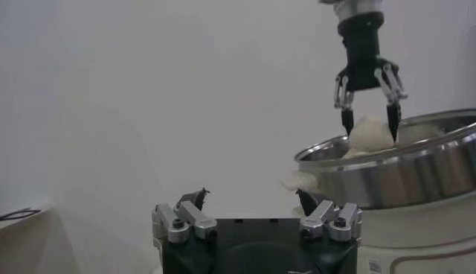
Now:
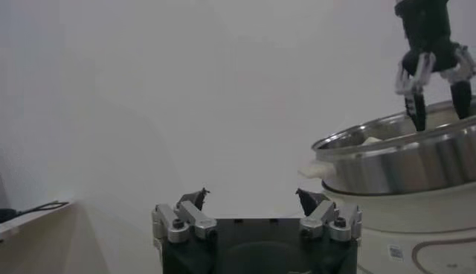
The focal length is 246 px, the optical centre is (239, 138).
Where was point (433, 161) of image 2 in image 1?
[412, 177]
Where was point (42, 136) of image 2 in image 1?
[15, 139]
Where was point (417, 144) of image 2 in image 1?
[397, 159]
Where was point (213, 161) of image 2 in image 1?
[197, 167]
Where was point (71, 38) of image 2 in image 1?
[50, 37]
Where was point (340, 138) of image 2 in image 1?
[322, 148]
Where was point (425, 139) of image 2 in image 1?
[404, 154]
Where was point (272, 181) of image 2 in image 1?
[256, 189]
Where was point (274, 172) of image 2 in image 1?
[258, 180]
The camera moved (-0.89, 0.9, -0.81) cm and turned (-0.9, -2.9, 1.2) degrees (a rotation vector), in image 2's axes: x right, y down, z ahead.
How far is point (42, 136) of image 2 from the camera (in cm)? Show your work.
Same point in image 1: (15, 139)
Lens distortion: small
Corrected for the turn = (15, 139) rotated by (0.9, 2.9, -1.2) degrees = (37, 140)
Parallax in x = 37 - 42 = -5 px, too small to triangulate
Estimated depth ≈ 64.5 cm
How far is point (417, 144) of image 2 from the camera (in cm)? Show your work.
Same point in image 1: (397, 159)
Lens distortion: small
Corrected for the turn = (397, 159) rotated by (0.9, 2.9, -1.2) degrees = (415, 152)
Parallax in y = 152 - 144 = 8 px, too small to triangulate
Estimated depth ≈ 28.5 cm
